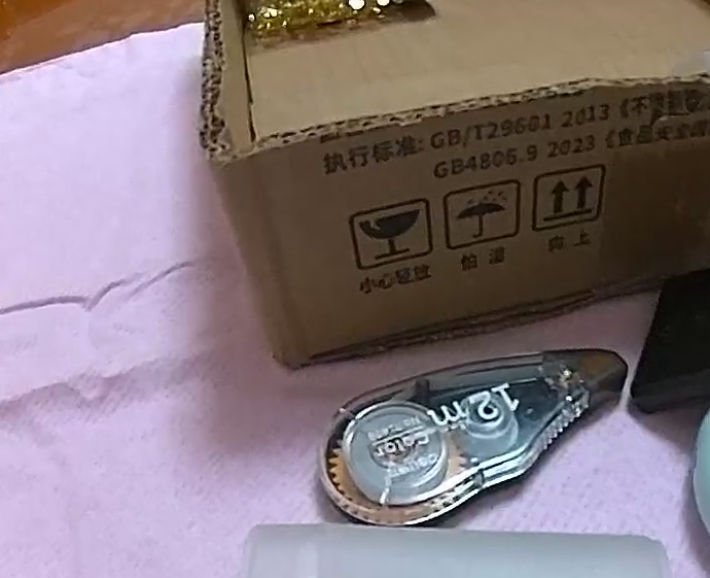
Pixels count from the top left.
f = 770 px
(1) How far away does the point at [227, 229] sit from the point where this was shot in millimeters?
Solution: roughly 270 mm
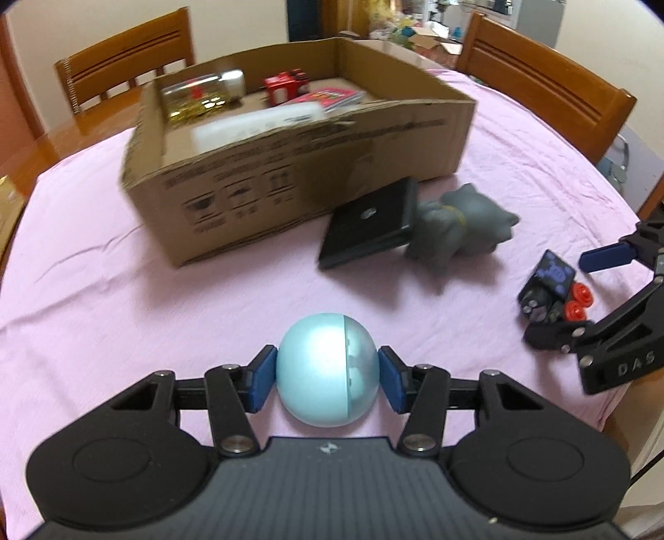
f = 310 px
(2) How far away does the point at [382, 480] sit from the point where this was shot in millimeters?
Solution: roughly 47 mm
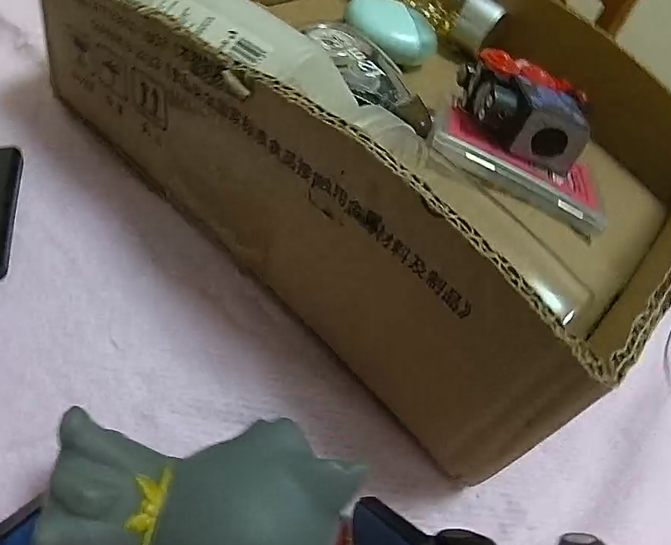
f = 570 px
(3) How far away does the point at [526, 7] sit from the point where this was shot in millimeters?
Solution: roughly 302 mm
